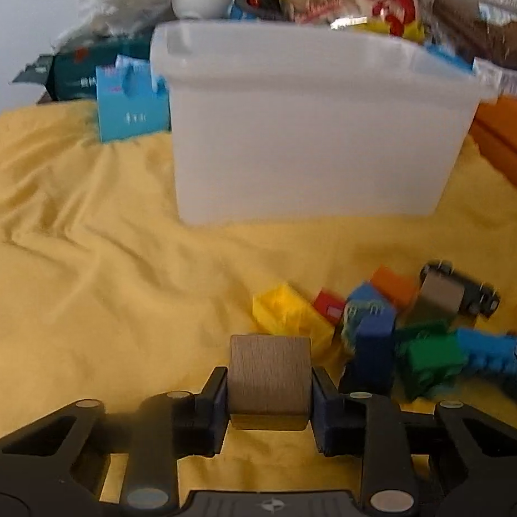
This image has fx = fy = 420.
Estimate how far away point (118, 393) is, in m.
0.215
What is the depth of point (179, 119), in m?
0.263
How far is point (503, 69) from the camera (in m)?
0.454
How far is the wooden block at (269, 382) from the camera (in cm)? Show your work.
True size ≈ 3.4 cm
Edges: (267, 430), (271, 335)
Size in the image = √((271 − 267)² + (430 − 335)²) = 95 px
Depth = focal length × true size ÷ size in the image = 420 × 3.4 ÷ 95 = 15.0 cm
